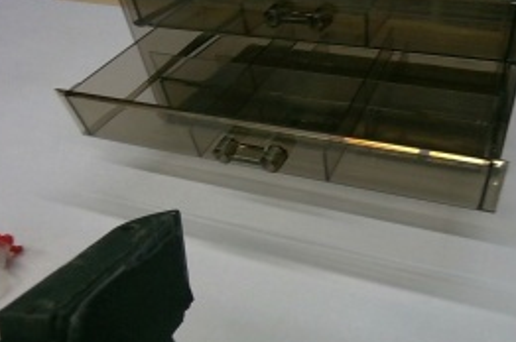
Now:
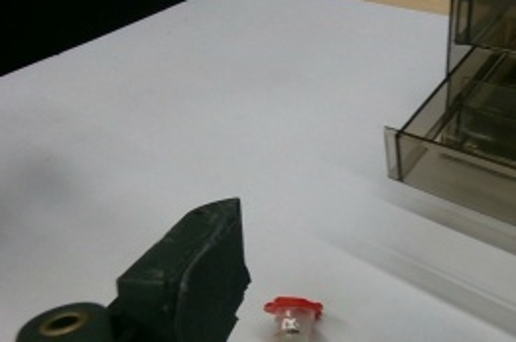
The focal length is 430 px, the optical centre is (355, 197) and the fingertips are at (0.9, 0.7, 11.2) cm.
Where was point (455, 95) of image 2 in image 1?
[157, 68]
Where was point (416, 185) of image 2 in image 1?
[113, 138]
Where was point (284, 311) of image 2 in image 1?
out of view
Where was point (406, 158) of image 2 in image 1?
[89, 114]
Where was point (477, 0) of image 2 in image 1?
out of view
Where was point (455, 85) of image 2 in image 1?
[145, 57]
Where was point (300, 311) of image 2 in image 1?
out of view
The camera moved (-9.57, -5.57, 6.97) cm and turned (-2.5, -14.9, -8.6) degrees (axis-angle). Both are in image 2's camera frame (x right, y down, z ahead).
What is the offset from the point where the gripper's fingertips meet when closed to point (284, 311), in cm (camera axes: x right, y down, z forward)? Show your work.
In image 1: out of view, so can't triangulate
Depth ≈ 17.3 cm
Right of the camera = (x − centre x) × depth ÷ focal length = (284 − 355) × 17.3 ÷ 430 = -2.9 cm
Down from the camera = (y − centre y) × depth ÷ focal length = (311 − 197) × 17.3 ÷ 430 = 4.6 cm
From the fingertips = (right, down, depth) − fingertips = (-2.9, 4.6, 17.3) − (0.9, 0.7, 11.2) = (-3.8, 3.9, 6.1) cm
Between the fingers? no
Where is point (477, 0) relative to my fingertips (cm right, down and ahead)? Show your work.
In image 1: out of view, so can't triangulate
Depth ≈ 19.2 cm
Right of the camera = (x − centre x) × depth ÷ focal length = (477 − 355) × 19.2 ÷ 430 = 5.4 cm
Down from the camera = (y − centre y) × depth ÷ focal length = (0 − 197) × 19.2 ÷ 430 = -8.8 cm
From the fingertips = (right, down, depth) − fingertips = (5.4, -8.8, 19.2) − (0.9, 0.7, 11.2) = (4.5, -9.5, 8.0) cm
Between the fingers? no
